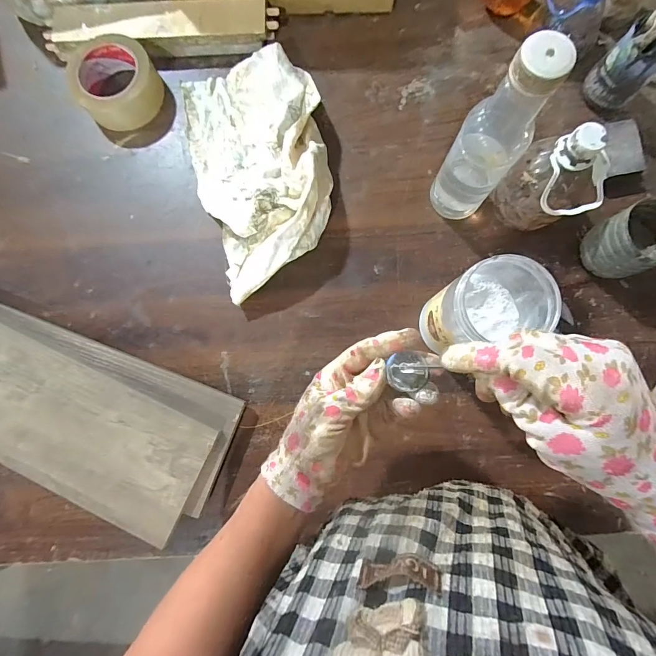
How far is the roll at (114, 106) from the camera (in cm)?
46.9
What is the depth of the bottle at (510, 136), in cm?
35.6
